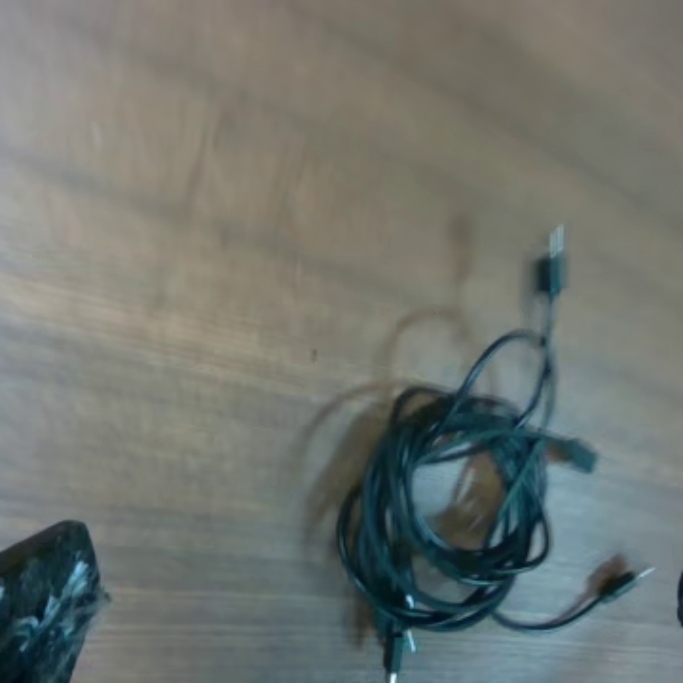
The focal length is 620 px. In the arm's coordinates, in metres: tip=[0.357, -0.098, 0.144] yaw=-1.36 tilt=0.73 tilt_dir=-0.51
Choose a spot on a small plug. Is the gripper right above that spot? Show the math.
Small plug: at (551, 264)
Going straight down, the gripper lands at: (184, 457)
Gap right in the image ~ 0.181 m
Gap up in the image ~ 0.091 m
Image right, in the arm's axes = (cos(yaw), sin(yaw)) = (cos(-1.36), sin(-1.36)) = (0.209, -0.978)
Image up, in the arm's axes = (-sin(yaw), cos(yaw)) = (0.978, 0.209)
Move = gap right * image right + gap up * image up = 0.181 * (0.209, -0.978) + 0.091 * (0.978, 0.209) = (0.127, -0.158) m
Goal = tip + move = (0.357, -0.098) + (0.127, -0.158) = (0.484, -0.256) m
Distance to move = sqrt(0.127**2 + (-0.158)**2) = 0.203 m
Lined up (within 0.02 m)? 0.203 >= 0.02, so no
